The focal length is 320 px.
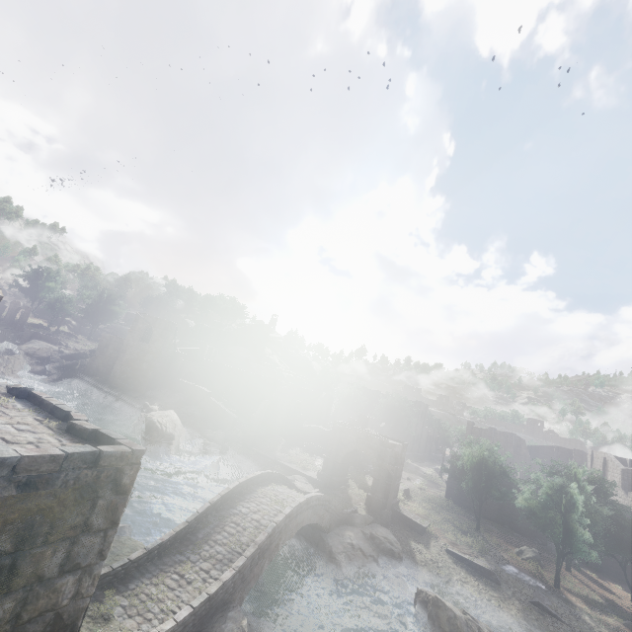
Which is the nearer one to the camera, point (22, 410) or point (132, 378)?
point (22, 410)

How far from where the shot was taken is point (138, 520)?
65.4 ft

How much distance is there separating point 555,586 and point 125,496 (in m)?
34.2

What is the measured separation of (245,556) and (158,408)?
33604 millimetres

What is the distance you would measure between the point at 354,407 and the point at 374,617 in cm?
6136

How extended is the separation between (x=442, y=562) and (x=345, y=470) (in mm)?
11749

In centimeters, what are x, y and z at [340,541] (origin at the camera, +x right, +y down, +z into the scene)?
(167, 1559, 2183)

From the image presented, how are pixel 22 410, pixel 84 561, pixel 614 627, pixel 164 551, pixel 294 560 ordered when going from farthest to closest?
pixel 614 627 > pixel 294 560 > pixel 164 551 > pixel 22 410 > pixel 84 561

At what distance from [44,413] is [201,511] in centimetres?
1155

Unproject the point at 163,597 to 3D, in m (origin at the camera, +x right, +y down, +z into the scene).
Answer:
(-6.10, 11.28, 12.64)

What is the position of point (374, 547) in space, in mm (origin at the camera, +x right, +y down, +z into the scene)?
(4367, 17210, 23484)

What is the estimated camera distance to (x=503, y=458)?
104ft

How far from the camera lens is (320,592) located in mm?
19031

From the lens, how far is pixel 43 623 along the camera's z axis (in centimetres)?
550

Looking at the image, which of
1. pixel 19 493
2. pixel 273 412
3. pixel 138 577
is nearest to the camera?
pixel 19 493

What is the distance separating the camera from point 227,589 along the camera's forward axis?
523 inches

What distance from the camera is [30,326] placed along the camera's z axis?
64.2 metres

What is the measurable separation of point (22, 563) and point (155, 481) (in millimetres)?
25571

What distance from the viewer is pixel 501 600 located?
22.3 meters

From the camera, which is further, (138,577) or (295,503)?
(295,503)

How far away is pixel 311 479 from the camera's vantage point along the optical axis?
3253 cm

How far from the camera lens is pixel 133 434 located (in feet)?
116

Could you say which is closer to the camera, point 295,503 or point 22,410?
point 22,410
